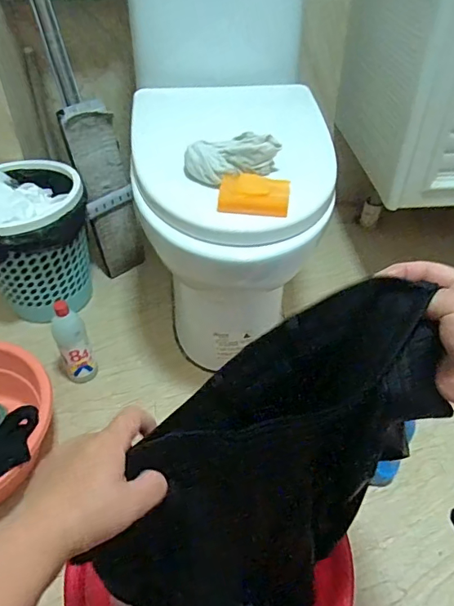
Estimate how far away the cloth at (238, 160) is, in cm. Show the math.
Edges: (184, 167), (281, 149)
Real span: about 15.0 cm
Apparent span = sqrt((281 - 184)^2 + (167 - 149)^2) = 99 px
Focal length: about 480 px
Depth = focal length * real span / apparent span = 480 * 15.0 / 99 = 72.7 cm
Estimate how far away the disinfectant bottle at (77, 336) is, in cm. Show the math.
Edges: (59, 300), (84, 382)
Real span: about 16.8 cm
Apparent span = sqrt((84 - 59)^2 + (382 - 300)^2) = 86 px
Depth = focal length * real span / apparent span = 480 * 16.8 / 86 = 93.8 cm
